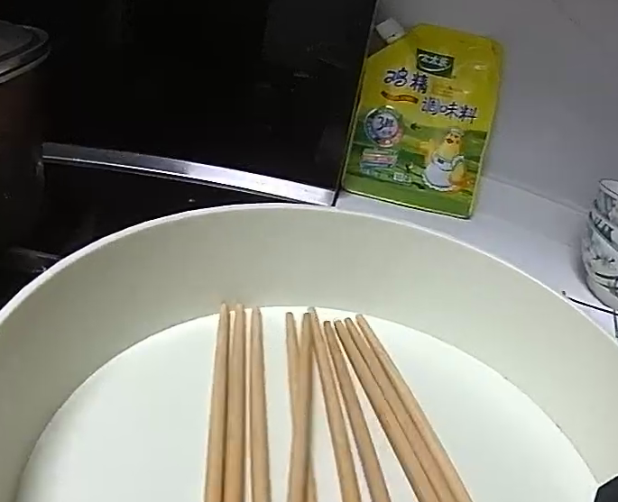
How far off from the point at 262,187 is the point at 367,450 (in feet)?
1.015

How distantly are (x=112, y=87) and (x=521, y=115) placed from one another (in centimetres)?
38.1

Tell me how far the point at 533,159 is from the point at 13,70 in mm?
464

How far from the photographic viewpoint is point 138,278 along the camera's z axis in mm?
244

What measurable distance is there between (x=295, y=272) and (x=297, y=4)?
0.249 metres

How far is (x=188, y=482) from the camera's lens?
195 millimetres

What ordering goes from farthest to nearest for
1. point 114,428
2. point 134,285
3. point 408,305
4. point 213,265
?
point 408,305 → point 213,265 → point 134,285 → point 114,428

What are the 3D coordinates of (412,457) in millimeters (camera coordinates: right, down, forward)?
(46, 87, 223)

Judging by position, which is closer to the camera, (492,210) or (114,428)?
(114,428)

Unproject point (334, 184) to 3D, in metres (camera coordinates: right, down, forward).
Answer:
(0.023, -0.060, 0.491)

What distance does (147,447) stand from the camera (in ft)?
0.672

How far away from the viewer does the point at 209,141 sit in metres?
0.489

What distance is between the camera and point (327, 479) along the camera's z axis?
8.18 inches

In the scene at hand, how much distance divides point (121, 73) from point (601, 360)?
439 mm

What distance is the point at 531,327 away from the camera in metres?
0.272

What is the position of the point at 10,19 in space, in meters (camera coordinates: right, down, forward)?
(-0.275, -0.246, 0.452)

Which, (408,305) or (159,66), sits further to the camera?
(159,66)

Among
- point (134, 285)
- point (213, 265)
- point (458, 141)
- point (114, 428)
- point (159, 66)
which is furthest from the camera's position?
point (458, 141)

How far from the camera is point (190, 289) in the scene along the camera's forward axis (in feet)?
0.880

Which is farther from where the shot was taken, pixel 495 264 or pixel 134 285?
pixel 495 264

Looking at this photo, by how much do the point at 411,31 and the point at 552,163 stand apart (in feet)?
0.610

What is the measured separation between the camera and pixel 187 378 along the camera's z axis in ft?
0.793

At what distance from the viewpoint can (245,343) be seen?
10.43 inches
